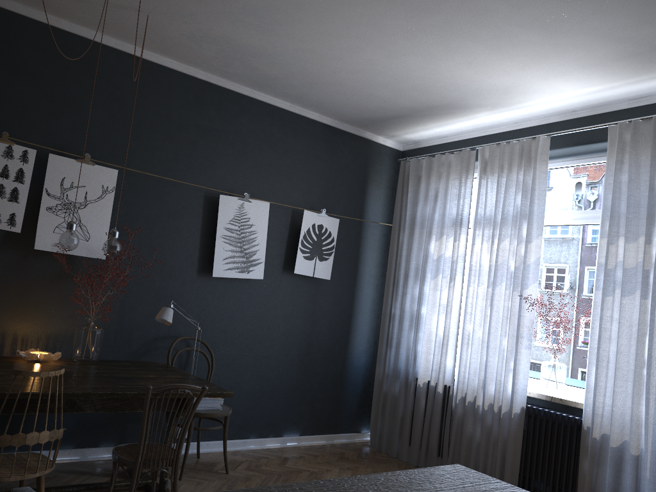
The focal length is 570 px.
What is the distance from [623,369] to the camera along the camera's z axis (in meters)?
3.62

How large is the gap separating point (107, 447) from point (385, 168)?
11.6 ft

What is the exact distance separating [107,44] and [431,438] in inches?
156

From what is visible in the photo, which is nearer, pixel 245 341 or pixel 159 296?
pixel 159 296

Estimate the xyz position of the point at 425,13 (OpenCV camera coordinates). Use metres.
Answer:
(0.55, -1.37, 3.21)

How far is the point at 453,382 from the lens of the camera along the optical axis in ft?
15.3

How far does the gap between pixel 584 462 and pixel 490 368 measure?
92 centimetres

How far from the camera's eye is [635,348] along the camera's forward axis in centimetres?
361

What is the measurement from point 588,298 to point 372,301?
6.71 feet

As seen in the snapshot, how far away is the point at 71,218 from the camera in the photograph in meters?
3.87

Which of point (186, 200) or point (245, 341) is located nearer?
point (186, 200)

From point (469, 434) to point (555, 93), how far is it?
105 inches

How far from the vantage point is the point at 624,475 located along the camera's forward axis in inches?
140

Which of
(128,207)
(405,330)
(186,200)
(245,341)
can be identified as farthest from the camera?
(405,330)

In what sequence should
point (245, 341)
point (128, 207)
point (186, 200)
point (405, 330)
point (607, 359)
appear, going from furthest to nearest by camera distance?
point (405, 330)
point (245, 341)
point (186, 200)
point (128, 207)
point (607, 359)

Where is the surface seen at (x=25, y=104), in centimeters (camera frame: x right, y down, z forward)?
(-201, -100, 378)

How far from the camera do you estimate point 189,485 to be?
377 centimetres

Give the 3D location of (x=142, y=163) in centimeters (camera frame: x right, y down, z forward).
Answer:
(-139, -68, 425)

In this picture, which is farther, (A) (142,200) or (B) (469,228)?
(B) (469,228)

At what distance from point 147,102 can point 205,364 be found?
2079mm

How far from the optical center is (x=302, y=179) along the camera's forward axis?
202 inches

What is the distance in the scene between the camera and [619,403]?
360 centimetres

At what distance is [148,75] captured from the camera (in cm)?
427
